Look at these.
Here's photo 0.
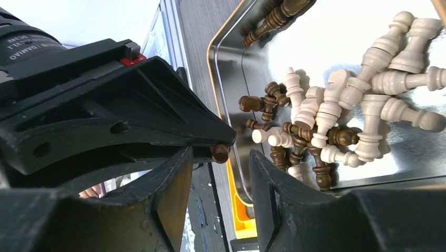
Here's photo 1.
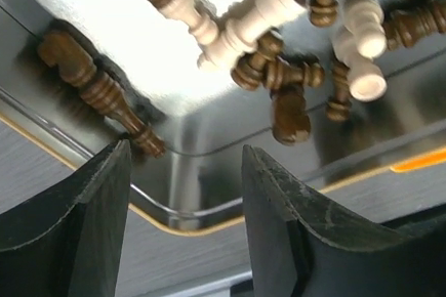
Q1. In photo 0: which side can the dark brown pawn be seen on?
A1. Right.

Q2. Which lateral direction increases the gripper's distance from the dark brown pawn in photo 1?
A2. Left.

